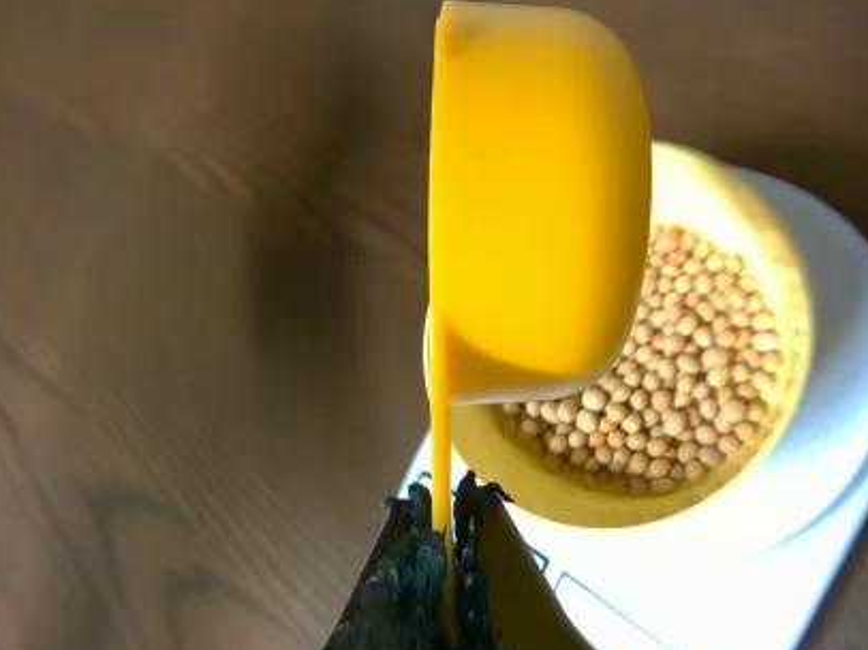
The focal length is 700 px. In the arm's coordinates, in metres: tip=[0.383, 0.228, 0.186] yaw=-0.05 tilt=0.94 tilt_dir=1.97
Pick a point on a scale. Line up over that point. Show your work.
Scale: pixel (687, 591)
Going straight down, the gripper lands at: (694, 578)
Error right in the picture ~ -0.003 m
Error up in the picture ~ -0.004 m
Picture right, in the arm's axes = (cos(yaw), sin(yaw)) = (cos(-0.05), sin(-0.05)) = (0.999, -0.050)
Picture up, in the arm's axes = (-sin(yaw), cos(yaw)) = (0.050, 0.999)
Move = error right * picture right + error up * picture up = -0.003 * (0.999, -0.050) + (-0.004) * (0.050, 0.999) = (-0.003, -0.004) m
New position = tip + move = (0.383, 0.228) + (-0.003, -0.004) = (0.380, 0.224) m
Distance to move = sqrt((-0.003)**2 + (-0.004)**2) = 0.005 m
Lined up to begin with (within 0.02 m)? 0.005 < 0.02, so yes
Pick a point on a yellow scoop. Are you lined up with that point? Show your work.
Yellow scoop: pixel (541, 167)
Going straight down, the gripper lands at: (694, 578)
Error right in the picture ~ 0.024 m (as if seen from straight overhead; perspective puts the point's pixel left of the landing spot)
Error up in the picture ~ 0.049 m
Picture right, in the arm's axes = (cos(yaw), sin(yaw)) = (cos(-0.05), sin(-0.05)) = (0.999, -0.050)
Picture up, in the arm's axes = (-sin(yaw), cos(yaw)) = (0.050, 0.999)
Move = error right * picture right + error up * picture up = 0.024 * (0.999, -0.050) + 0.049 * (0.050, 0.999) = (0.026, 0.048) m
New position = tip + move = (0.383, 0.228) + (0.026, 0.048) = (0.409, 0.276) m
Distance to move = sqrt(0.026**2 + 0.048**2) = 0.055 m
Lined up (within 0.02 m)? 0.055 >= 0.02, so no
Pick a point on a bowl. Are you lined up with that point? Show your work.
Bowl: pixel (706, 202)
Going straight down, the gripper lands at: (694, 578)
Error right in the picture ~ 0.030 m
Error up in the picture ~ 0.102 m
Picture right, in the arm's axes = (cos(yaw), sin(yaw)) = (cos(-0.05), sin(-0.05)) = (0.999, -0.050)
Picture up, in the arm's axes = (-sin(yaw), cos(yaw)) = (0.050, 0.999)
Move = error right * picture right + error up * picture up = 0.030 * (0.999, -0.050) + 0.102 * (0.050, 0.999) = (0.035, 0.100) m
New position = tip + move = (0.383, 0.228) + (0.035, 0.100) = (0.418, 0.328) m
Distance to move = sqrt(0.035**2 + 0.100**2) = 0.106 m
Lined up (within 0.02 m)? 0.106 >= 0.02, so no
